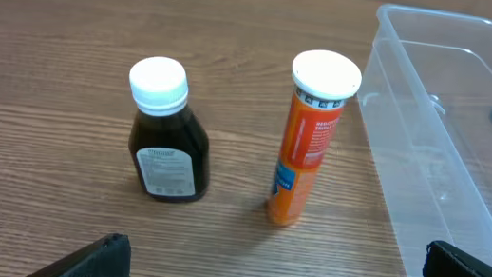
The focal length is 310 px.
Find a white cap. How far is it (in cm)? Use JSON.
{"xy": [158, 75], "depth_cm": 16.6}
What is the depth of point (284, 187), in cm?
20.3
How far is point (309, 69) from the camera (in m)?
0.145
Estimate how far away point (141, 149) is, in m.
0.192
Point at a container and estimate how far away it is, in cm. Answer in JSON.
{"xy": [468, 199], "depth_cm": 16.4}
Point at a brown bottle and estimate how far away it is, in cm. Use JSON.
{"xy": [168, 138], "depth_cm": 18.6}
